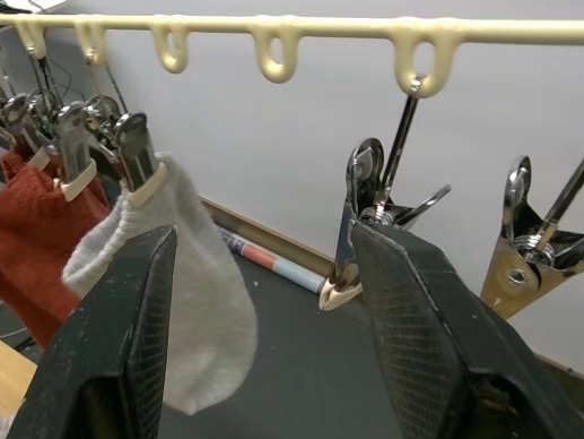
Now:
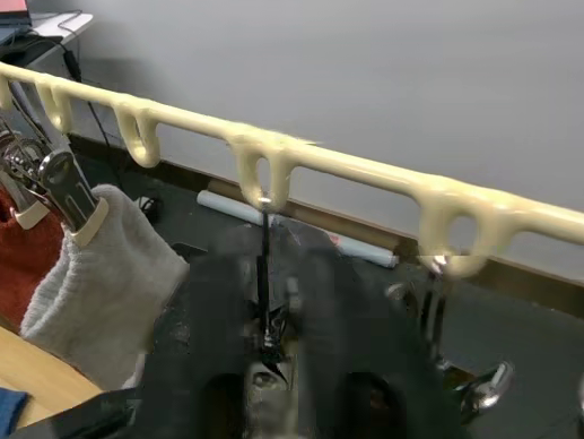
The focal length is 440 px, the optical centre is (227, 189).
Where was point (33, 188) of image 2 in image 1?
moved
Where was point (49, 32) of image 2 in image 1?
[18, 4]
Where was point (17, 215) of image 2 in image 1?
moved
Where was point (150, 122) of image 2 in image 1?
moved
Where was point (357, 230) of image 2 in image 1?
[294, 252]
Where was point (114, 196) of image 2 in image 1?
moved
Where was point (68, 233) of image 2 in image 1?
moved
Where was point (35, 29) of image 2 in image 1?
out of view
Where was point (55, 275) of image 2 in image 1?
moved
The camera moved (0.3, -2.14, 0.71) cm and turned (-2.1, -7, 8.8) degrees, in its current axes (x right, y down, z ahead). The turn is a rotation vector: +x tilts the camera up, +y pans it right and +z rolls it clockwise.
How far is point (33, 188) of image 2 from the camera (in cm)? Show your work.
In image 1: it moved, so can't triangulate
Depth by eye ≈ 18.1 cm
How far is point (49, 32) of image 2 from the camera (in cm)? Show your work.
In image 1: (18, 4)
Lens distortion: small
Without the rotation = (18, 4) rotated by (2.1, 7, -8.8) degrees = (52, 24)
Disparity in y = 24 − 32 = -8 px, too small to triangulate
Depth by eye ≈ 105.3 cm
